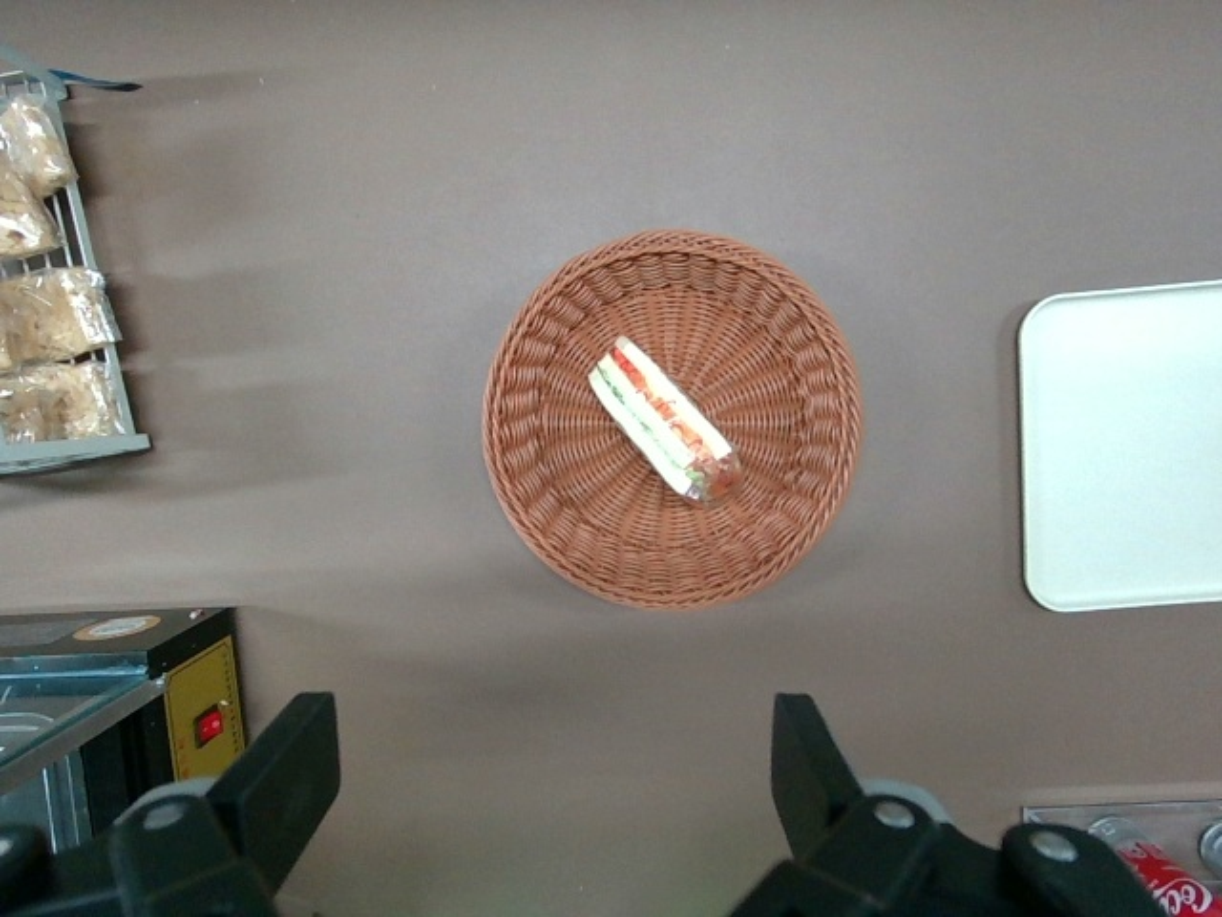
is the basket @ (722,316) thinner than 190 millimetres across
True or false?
False

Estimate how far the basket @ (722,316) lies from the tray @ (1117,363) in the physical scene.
They're about 328 millimetres apart.

